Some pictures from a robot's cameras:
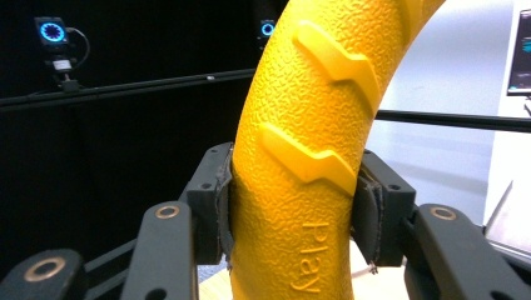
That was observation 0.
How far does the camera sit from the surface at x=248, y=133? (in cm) 8.2
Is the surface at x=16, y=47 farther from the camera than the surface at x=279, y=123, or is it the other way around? surface at x=16, y=47
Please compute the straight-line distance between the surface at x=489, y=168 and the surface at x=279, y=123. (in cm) 171.2
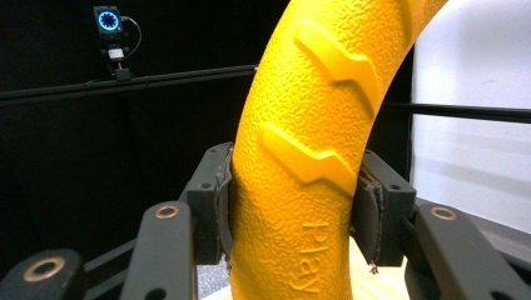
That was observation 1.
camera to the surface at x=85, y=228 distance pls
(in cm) 103.0
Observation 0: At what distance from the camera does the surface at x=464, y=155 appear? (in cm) 141.6
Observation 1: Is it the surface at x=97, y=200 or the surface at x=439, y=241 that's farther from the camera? surface at x=97, y=200
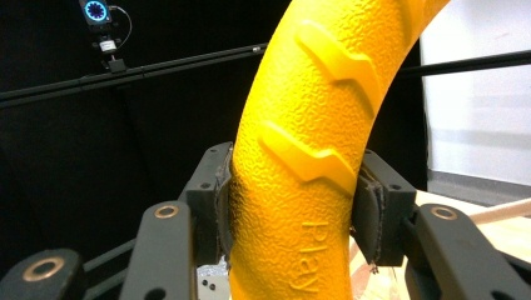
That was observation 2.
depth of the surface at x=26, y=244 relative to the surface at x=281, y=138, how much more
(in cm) 80.1
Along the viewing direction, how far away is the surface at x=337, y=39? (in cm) 7.0
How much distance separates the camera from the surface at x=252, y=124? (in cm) 8.2
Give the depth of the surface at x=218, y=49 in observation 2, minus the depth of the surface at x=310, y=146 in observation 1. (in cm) 101.9
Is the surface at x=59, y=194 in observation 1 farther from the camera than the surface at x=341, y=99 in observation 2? Yes.
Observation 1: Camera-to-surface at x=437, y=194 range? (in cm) 160.4
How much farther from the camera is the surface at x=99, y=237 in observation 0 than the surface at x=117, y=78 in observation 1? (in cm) 24.8
